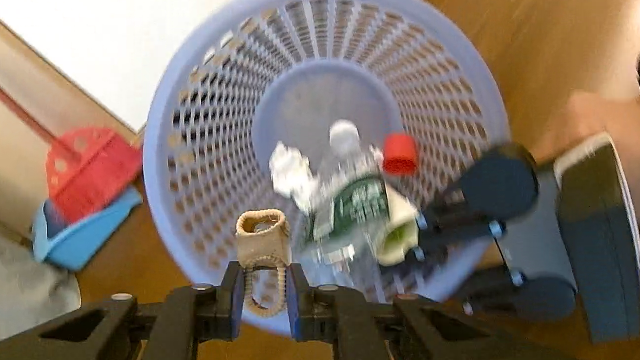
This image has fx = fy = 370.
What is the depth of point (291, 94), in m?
0.372
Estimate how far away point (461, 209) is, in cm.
20.5
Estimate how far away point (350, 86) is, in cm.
35.5
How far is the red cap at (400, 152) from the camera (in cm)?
34.4
